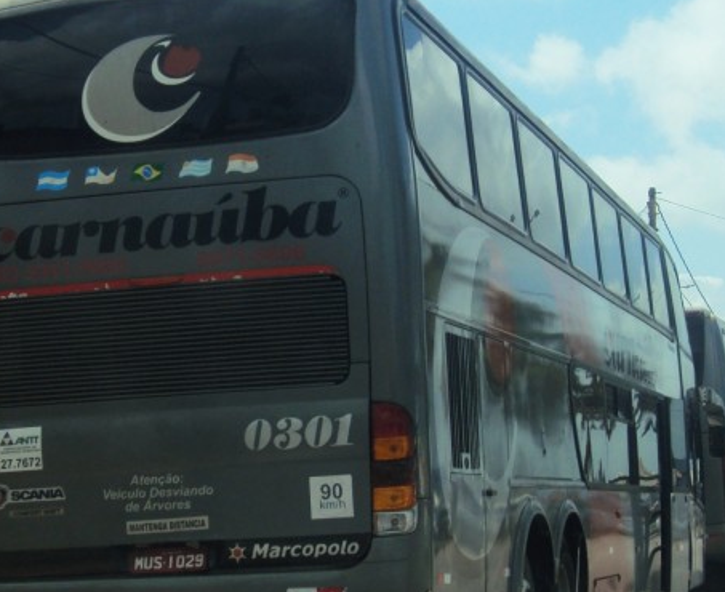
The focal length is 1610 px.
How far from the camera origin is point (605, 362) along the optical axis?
1376 centimetres

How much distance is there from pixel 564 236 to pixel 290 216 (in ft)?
15.0

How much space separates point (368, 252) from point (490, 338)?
1.79m

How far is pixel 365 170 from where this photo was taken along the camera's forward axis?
8594mm

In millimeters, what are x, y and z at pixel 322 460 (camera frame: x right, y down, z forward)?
(-211, 866, 8509)

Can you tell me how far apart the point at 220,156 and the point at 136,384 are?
1.32 metres

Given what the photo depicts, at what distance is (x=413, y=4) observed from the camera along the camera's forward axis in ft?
30.9

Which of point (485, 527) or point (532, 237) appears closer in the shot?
point (485, 527)

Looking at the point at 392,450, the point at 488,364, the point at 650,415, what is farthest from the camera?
the point at 650,415

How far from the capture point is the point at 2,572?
893 cm

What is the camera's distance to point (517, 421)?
1065cm

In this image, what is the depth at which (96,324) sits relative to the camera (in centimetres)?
887

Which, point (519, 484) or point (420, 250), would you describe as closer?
point (420, 250)

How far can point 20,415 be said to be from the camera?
900 centimetres

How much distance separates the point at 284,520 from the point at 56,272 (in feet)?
6.17

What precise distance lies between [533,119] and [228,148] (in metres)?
4.12

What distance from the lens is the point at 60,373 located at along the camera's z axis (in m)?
8.93

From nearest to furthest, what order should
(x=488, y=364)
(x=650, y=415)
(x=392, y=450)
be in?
(x=392, y=450) < (x=488, y=364) < (x=650, y=415)

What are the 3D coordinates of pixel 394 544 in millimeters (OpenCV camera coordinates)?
(167, 1296, 8382)

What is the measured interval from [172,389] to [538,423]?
11.1 feet

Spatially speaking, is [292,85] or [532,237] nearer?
[292,85]

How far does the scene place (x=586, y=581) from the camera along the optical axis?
40.1 ft

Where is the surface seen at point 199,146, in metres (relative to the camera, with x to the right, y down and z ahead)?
(-0.89, -0.82, 8.88)
